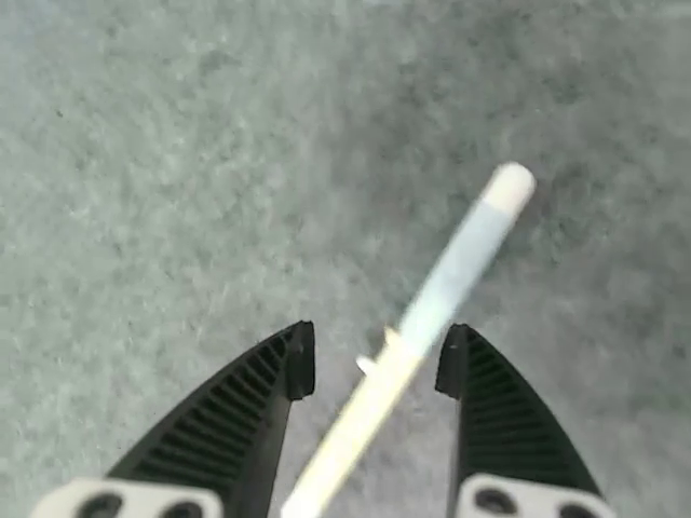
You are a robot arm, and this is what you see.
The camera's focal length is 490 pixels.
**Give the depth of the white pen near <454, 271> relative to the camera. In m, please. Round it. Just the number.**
0.15

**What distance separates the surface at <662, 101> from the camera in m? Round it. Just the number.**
0.14

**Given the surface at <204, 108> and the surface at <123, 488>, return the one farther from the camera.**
surface at <204, 108>

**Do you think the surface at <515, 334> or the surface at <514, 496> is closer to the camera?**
surface at <514, 496>

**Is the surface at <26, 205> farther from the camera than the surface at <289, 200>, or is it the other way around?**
surface at <26, 205>

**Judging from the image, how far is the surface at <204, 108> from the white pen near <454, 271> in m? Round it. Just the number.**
0.11

